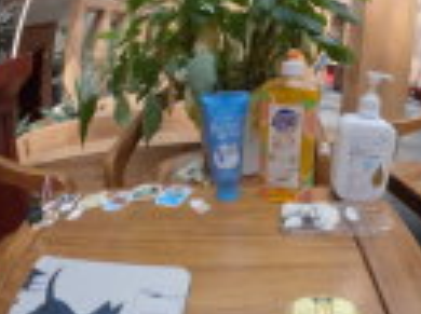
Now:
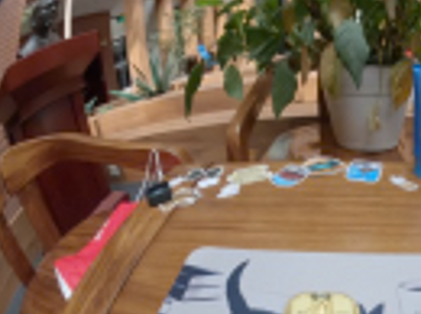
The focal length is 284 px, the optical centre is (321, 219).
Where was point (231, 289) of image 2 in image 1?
[50, 285]
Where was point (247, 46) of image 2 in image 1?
[132, 78]
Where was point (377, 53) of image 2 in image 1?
[238, 81]
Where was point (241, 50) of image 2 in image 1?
[126, 82]
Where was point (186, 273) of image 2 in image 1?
[32, 273]
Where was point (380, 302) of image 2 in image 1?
[120, 303]
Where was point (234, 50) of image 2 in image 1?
[122, 81]
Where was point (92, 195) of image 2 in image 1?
[16, 215]
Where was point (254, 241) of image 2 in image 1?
[72, 253]
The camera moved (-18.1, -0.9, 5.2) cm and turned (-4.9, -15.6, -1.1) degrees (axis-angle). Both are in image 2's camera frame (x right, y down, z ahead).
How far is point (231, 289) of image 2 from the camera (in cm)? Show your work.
In image 1: (50, 285)
Lens distortion: too large to triangulate
Depth ≈ 23.9 cm
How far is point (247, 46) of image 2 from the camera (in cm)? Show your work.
In image 1: (132, 78)
Lens distortion: too large to triangulate
Depth ≈ 72.8 cm
